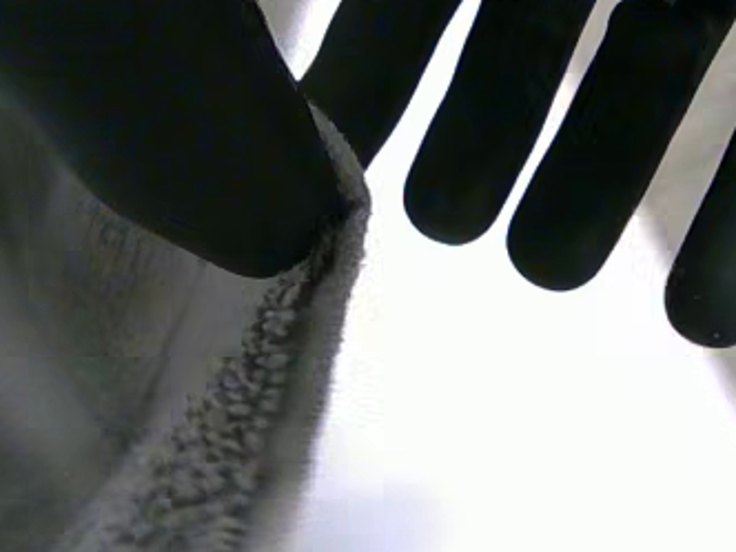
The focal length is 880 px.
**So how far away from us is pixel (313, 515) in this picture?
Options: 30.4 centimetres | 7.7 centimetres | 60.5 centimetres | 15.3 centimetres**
30.4 centimetres

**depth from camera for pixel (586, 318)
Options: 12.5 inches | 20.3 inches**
20.3 inches

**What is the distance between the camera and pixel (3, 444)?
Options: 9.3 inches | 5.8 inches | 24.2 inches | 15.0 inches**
9.3 inches

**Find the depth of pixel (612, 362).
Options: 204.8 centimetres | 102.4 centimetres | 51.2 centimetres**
51.2 centimetres

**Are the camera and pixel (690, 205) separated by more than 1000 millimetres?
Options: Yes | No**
No

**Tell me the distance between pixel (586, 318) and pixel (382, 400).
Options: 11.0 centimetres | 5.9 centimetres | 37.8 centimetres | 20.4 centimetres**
20.4 centimetres

